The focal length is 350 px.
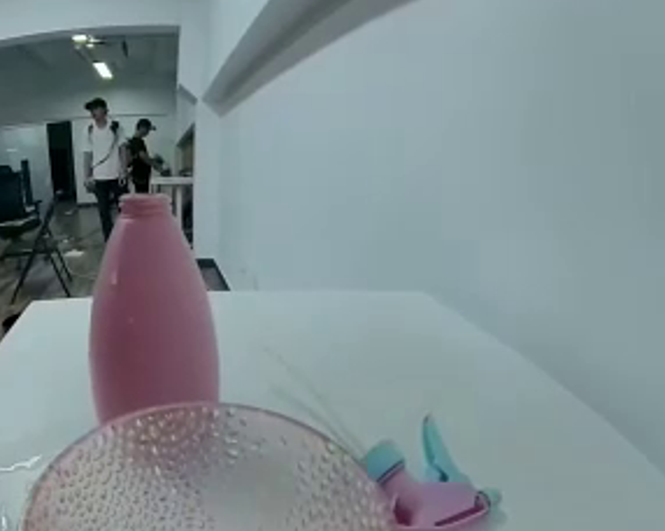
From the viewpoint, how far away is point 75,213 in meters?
4.135

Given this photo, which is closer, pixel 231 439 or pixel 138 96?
pixel 231 439

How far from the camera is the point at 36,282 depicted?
246.7 cm

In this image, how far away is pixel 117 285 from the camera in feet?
0.547

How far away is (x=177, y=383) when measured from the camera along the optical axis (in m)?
0.177

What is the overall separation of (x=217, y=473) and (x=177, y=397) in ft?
0.375

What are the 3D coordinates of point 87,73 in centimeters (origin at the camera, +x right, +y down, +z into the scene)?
(-300.6, -287.9, 410.3)

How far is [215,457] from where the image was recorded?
0.265 feet

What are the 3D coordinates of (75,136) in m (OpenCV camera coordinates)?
(-3.294, -2.037, 4.172)

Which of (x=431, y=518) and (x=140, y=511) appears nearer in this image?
(x=140, y=511)

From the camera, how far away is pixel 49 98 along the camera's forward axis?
3941mm

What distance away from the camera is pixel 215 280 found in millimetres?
2979

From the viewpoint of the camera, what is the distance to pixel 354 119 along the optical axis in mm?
986

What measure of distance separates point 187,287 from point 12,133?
5.759m

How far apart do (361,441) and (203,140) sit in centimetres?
338.1

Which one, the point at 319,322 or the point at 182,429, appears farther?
the point at 319,322

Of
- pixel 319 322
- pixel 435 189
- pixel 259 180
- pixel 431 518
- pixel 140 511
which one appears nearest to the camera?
pixel 140 511

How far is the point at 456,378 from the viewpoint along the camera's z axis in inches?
14.19

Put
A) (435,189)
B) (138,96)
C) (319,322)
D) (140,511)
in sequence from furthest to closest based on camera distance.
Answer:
(138,96) > (435,189) > (319,322) > (140,511)

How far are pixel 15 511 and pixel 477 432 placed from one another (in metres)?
0.330

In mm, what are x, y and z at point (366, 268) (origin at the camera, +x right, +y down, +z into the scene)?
(83, 8, 920)

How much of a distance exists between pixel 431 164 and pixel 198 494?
2.374ft

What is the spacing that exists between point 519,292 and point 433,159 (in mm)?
301
